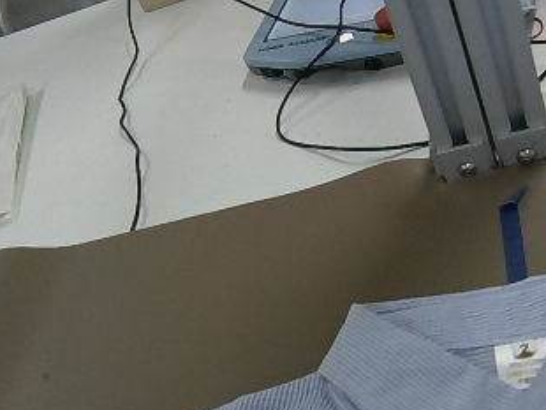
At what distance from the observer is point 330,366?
0.39 metres

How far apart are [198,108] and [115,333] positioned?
1.404ft

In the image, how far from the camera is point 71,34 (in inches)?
46.50

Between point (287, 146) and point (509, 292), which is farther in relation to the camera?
point (287, 146)

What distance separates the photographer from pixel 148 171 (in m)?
0.82

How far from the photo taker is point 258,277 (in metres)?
0.47

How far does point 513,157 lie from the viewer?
0.44 m

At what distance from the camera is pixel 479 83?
41.8 centimetres

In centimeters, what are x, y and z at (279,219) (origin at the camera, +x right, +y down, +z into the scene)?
(0.4, 0.9, 50.5)

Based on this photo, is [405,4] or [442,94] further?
[442,94]

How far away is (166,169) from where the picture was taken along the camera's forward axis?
813 mm

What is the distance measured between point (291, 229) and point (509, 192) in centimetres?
13.1

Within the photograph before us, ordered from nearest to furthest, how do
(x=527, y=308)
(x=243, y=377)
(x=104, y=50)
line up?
(x=527, y=308) < (x=243, y=377) < (x=104, y=50)

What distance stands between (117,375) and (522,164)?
255 mm

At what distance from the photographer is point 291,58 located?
32.14 inches

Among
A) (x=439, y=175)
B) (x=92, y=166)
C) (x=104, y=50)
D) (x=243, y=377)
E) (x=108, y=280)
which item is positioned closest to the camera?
(x=243, y=377)

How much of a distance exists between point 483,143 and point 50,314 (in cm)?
29.1

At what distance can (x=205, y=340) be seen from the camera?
0.45 m

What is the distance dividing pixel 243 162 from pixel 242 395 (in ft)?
1.25

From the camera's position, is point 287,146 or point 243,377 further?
point 287,146

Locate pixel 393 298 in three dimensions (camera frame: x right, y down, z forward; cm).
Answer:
(6.3, 4.9, 42.1)

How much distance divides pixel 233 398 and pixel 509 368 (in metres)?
0.14

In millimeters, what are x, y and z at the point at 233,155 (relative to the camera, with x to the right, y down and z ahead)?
(-38, -47, 784)
